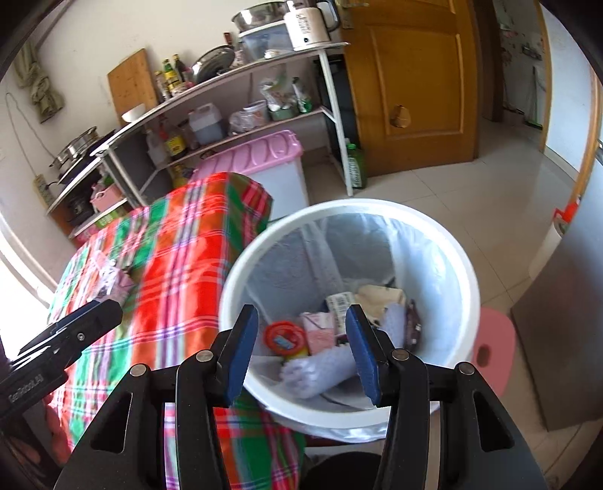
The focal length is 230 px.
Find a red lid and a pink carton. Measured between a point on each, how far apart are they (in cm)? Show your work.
Red lid: at (285, 337), depth ≈ 24.9 cm
Pink carton: at (319, 331), depth ≈ 26.3 cm
Offset across the image ≈ 3.9 cm
Depth offset = 26.3 − 24.9 = 1.4 cm
Straight-line distance = √(offset across the image² + depth offset²) = √(3.9² + 1.4²) = 4.1 cm
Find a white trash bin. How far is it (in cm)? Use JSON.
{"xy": [432, 226], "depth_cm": 21.4}
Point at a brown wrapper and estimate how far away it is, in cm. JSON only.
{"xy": [413, 327], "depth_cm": 22.9}
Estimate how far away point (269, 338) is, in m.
0.246
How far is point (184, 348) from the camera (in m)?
0.195
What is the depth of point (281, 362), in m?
0.248
